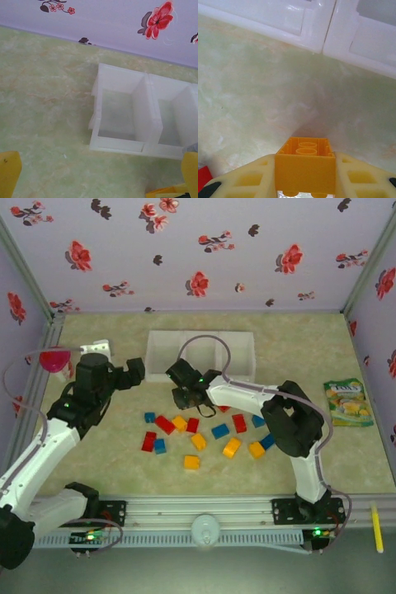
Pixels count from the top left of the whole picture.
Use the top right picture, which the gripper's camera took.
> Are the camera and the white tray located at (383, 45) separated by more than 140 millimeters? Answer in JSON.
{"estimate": false}
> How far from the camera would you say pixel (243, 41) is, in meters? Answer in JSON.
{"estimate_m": 0.143}
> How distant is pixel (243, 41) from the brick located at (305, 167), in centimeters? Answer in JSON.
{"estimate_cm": 11.9}
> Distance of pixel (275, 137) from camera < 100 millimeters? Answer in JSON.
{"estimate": false}
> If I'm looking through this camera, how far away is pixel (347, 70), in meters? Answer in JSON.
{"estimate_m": 0.130}
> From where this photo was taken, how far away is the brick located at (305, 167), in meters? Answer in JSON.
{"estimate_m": 0.075}
